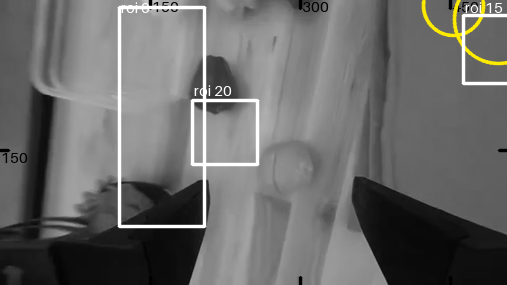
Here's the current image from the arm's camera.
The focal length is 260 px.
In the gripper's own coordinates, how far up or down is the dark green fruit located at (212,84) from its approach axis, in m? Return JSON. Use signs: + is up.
{"up_m": 0.03}

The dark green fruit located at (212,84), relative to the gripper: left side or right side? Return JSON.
{"answer": "left"}

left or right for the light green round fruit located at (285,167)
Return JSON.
{"answer": "right"}

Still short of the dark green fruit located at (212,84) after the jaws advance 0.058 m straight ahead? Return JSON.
{"answer": true}

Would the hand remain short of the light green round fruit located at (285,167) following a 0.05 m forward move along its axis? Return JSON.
{"answer": true}

